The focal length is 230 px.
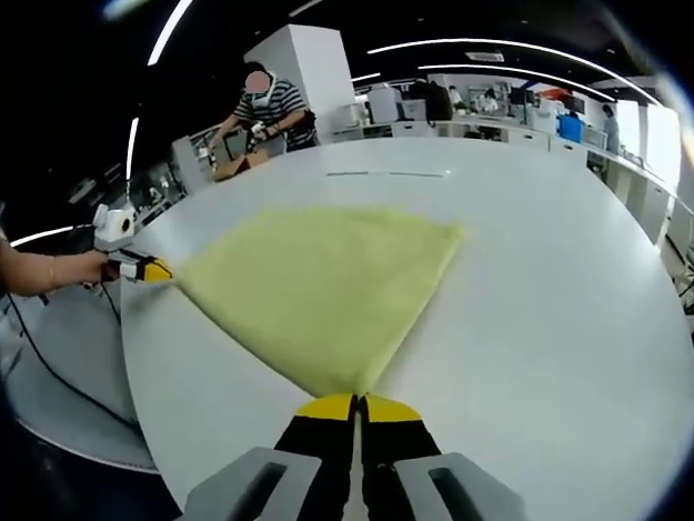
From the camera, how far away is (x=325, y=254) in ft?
0.784

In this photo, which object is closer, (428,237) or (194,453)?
(194,453)

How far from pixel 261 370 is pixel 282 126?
167.0 cm

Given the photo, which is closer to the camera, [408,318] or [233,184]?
[408,318]

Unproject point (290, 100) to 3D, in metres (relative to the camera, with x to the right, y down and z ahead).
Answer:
(-0.405, -1.152, 1.366)

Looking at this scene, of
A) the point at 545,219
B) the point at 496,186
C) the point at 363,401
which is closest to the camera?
the point at 363,401

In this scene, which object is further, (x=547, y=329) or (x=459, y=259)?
(x=459, y=259)

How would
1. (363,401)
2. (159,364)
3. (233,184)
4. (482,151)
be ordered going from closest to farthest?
(363,401) → (159,364) → (482,151) → (233,184)

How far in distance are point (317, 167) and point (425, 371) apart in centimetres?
69.1

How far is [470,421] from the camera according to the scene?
8.8 cm

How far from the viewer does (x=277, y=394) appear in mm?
130

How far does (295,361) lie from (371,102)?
2655 millimetres

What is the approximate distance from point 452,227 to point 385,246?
0.087 meters

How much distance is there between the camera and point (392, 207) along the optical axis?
330 millimetres

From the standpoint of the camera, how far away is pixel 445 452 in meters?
0.079

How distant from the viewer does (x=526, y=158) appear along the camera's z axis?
18.93 inches

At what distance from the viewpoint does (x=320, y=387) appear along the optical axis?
0.410 ft

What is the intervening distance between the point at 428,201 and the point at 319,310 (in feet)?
0.774

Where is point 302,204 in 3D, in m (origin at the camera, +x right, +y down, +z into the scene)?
(-0.082, -0.103, 0.422)

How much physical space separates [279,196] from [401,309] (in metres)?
0.452

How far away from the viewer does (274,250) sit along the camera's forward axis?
27.3cm

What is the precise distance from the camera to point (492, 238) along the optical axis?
21.8 centimetres

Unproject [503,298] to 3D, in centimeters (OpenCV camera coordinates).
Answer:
(11.9, 2.6, 14.9)
